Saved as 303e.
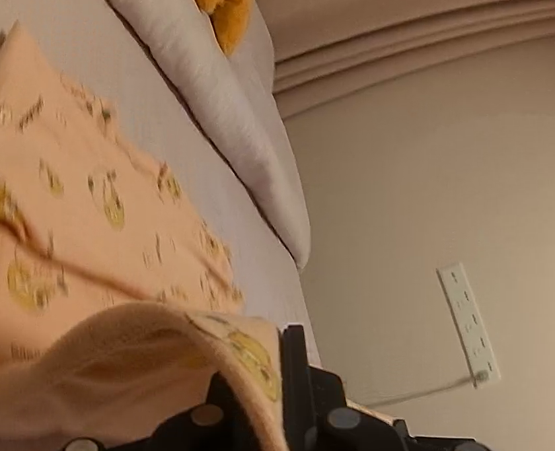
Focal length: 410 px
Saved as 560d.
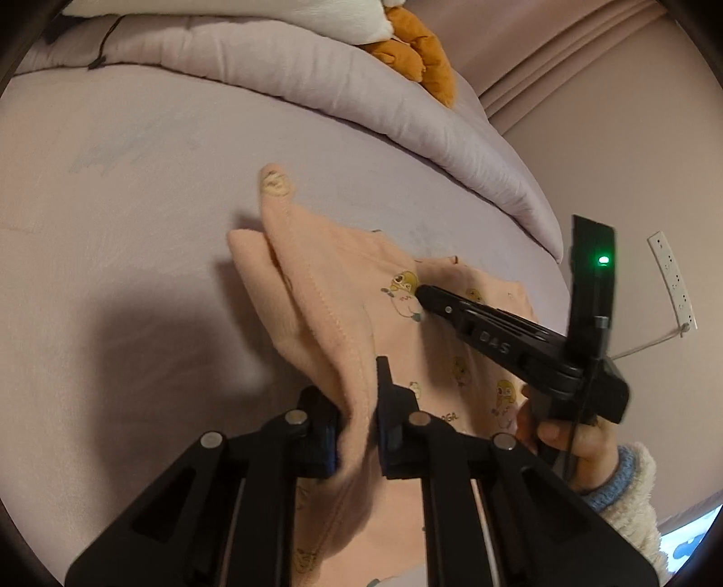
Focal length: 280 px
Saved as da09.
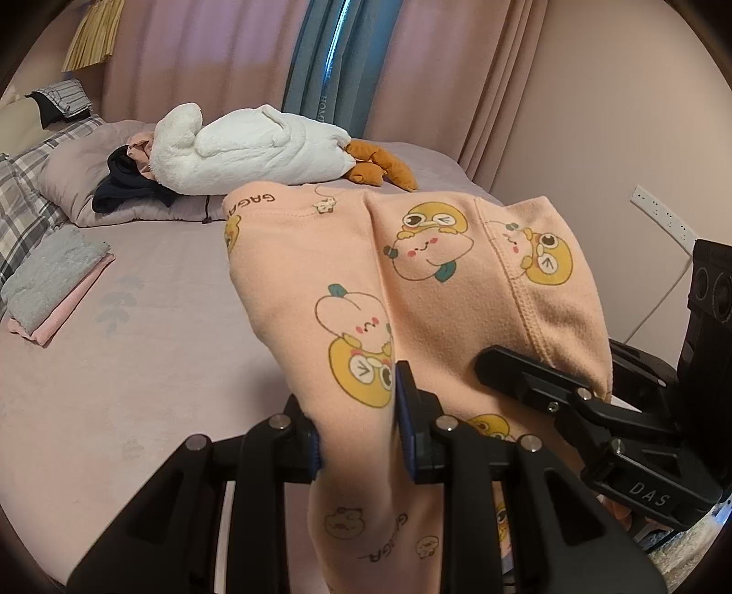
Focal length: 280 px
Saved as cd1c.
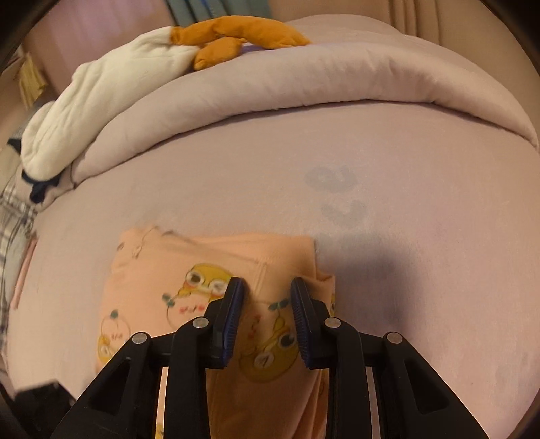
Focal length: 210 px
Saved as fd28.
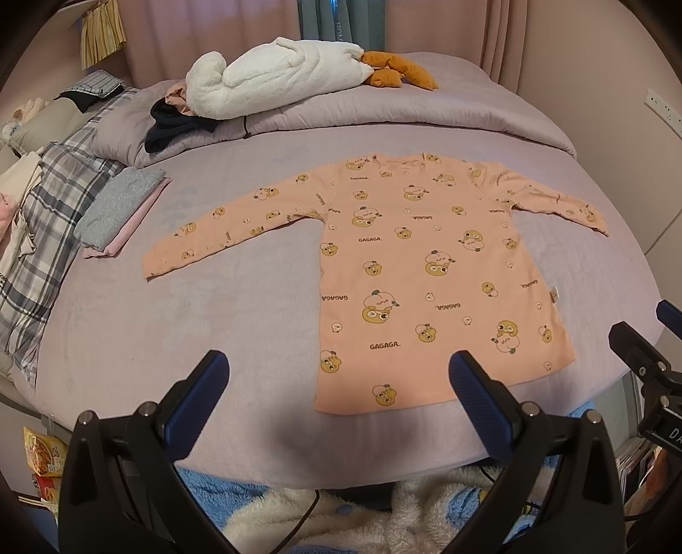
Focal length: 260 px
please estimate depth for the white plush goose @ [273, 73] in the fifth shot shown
About 47 cm.
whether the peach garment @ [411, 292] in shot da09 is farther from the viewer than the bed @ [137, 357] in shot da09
No.
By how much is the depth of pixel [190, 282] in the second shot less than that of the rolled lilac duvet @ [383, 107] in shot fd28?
43 cm.
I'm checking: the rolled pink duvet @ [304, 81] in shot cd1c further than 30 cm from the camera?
No.
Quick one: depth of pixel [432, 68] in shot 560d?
About 38 cm.
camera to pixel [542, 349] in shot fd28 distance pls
About 27 cm.
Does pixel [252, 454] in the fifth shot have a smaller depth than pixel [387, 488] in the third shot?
No.
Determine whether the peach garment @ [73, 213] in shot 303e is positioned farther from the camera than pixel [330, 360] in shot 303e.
No.
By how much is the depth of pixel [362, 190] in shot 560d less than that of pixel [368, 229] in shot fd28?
15 cm.
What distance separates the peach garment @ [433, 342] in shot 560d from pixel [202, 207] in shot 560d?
About 18 cm.
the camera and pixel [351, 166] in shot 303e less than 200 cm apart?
Yes.
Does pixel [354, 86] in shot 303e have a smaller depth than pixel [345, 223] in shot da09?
No.
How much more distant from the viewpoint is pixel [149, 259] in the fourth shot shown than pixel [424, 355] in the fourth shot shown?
About 7 cm.
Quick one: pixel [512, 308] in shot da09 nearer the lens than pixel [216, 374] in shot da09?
Yes.
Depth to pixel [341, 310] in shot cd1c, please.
About 10 cm.
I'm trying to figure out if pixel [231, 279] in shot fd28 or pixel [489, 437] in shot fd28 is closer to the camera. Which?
Pixel [489, 437] in shot fd28.
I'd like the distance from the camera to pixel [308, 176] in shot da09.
About 62 cm.
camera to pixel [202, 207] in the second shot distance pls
About 14 cm.
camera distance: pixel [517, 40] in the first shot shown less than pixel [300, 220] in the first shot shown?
No.
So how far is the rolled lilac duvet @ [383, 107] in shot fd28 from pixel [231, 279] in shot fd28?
About 54 cm.
